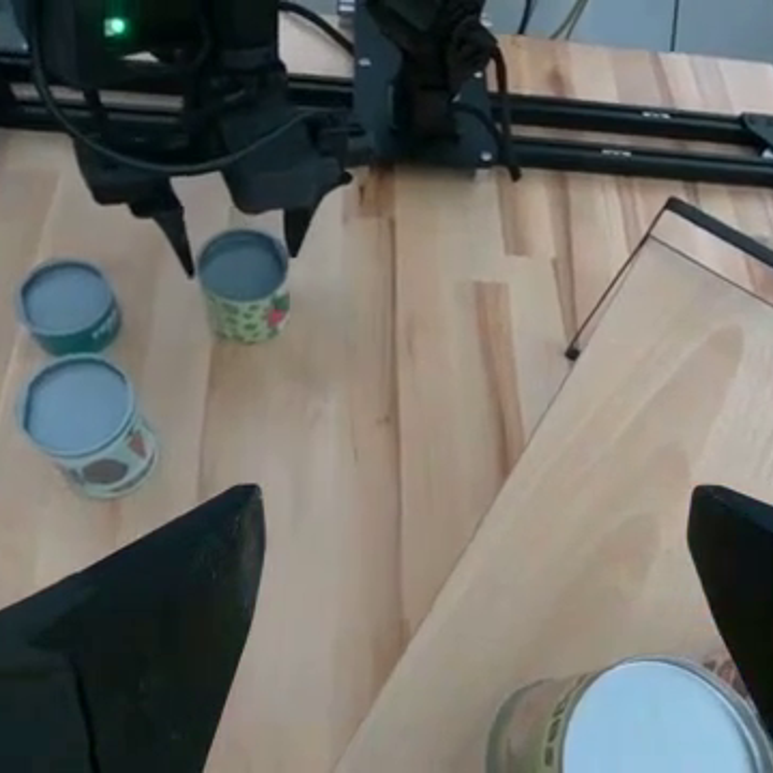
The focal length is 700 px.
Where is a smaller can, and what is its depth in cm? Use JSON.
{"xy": [86, 428], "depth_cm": 40.0}
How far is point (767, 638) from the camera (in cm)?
8.7
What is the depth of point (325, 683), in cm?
42.8
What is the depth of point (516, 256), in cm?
59.7
